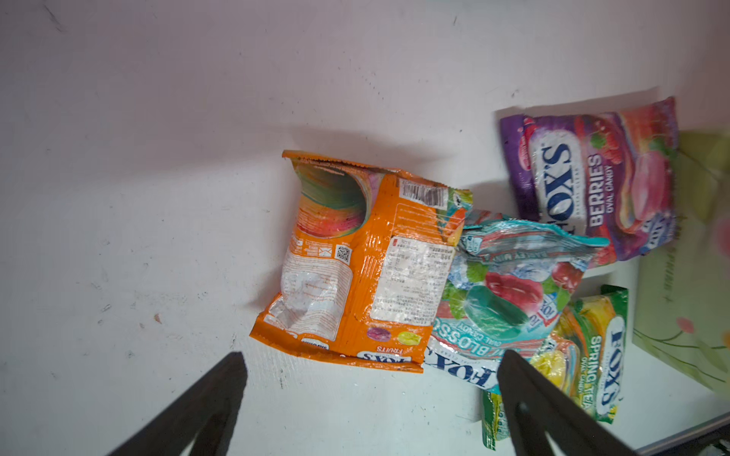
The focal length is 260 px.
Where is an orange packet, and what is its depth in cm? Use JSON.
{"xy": [378, 227], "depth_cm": 15.8}
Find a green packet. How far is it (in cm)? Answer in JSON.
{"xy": [579, 358], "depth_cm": 23.4}
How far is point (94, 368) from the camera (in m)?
0.195
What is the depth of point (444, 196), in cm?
16.4
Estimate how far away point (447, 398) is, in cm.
25.5
